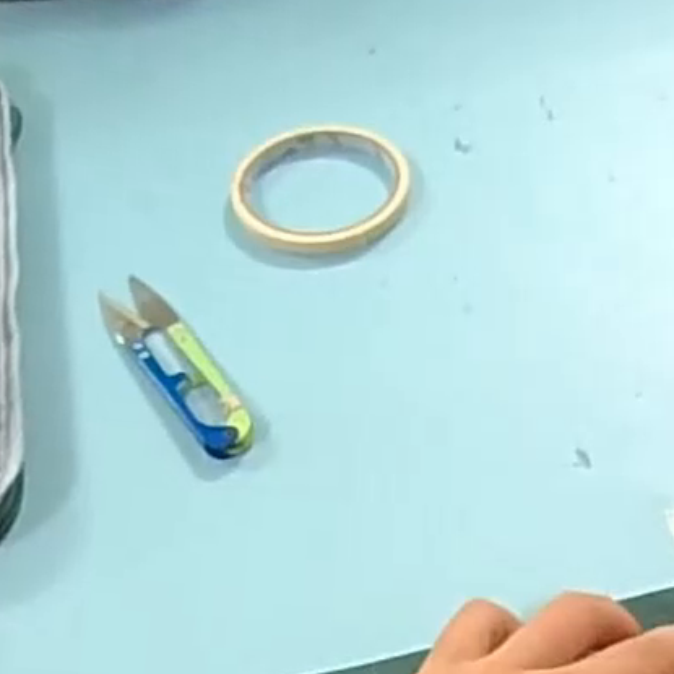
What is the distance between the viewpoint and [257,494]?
44.3cm

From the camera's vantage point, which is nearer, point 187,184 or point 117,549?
point 117,549

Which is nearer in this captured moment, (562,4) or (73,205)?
(73,205)

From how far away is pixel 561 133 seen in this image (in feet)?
1.85

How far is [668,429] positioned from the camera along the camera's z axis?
1.419ft

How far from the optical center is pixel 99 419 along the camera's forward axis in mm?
470

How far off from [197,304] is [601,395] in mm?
189

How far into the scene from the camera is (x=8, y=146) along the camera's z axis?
575 mm

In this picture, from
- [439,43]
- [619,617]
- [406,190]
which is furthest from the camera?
[439,43]

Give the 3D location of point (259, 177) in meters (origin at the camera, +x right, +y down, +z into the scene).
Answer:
(-0.040, -0.081, 0.560)

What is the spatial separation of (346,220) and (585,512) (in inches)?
7.71

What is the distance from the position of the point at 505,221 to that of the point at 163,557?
0.734 feet

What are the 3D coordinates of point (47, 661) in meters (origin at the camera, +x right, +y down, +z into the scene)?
(-0.104, 0.117, 0.411)

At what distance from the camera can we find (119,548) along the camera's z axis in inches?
17.15

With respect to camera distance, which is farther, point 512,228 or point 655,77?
point 655,77

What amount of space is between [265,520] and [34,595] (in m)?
0.09

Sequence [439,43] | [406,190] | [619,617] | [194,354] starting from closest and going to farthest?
[619,617], [194,354], [406,190], [439,43]

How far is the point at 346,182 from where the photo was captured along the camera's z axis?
1.805 feet

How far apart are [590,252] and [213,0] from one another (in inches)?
12.46

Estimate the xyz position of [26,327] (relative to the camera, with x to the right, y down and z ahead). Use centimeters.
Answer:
(-14.1, -0.5, 51.2)

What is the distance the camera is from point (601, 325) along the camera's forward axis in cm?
47.3

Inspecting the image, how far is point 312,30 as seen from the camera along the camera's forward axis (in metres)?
0.65

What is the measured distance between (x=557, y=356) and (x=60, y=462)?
0.21 m
